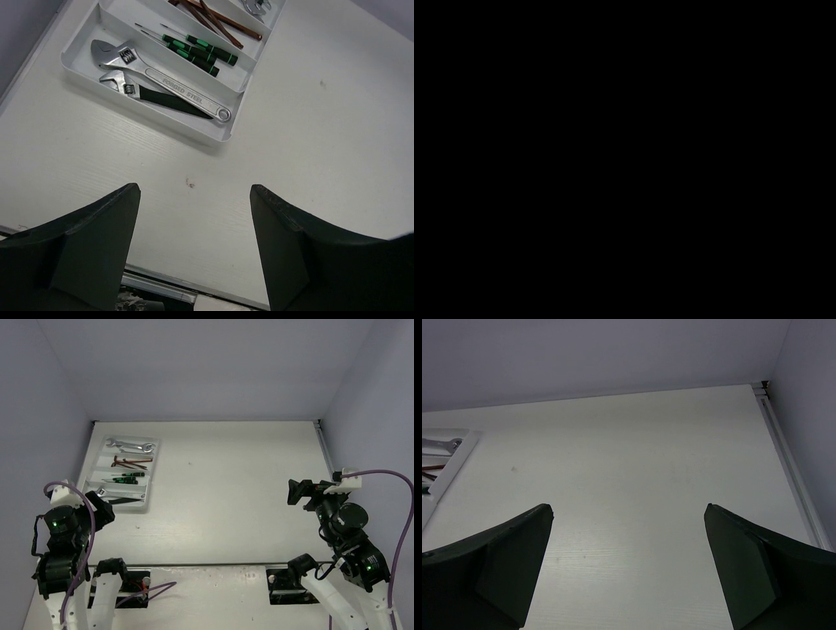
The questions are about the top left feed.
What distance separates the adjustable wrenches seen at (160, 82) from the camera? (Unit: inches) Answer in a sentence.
The camera sees the adjustable wrenches seen at (160, 82) at a depth of 15.9 in.
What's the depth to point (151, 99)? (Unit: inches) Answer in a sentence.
The z-distance from the camera to point (151, 99) is 15.8 in.
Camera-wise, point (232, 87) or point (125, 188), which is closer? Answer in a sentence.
Of point (232, 87) and point (125, 188), the shallower in depth is point (125, 188).
